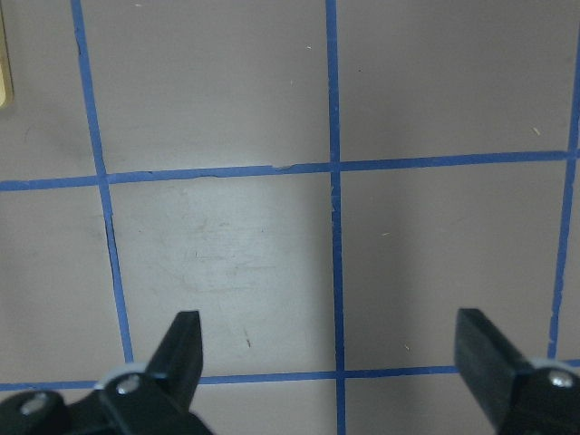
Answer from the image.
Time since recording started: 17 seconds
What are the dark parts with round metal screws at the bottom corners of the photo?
Gripper fingers
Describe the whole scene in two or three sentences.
A camera looks down on a flat grey surface marked with a grid of blue lines. Two black gripper fingers reach in from the bottom corners, and part of a yellowish object shows at the upper left edge. The rest of the surface is mostly empty apart from a few small marks and specks.
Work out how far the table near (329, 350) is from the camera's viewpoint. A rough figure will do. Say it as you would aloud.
forty-seven centimetres
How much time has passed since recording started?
17 seconds
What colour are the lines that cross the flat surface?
Blue
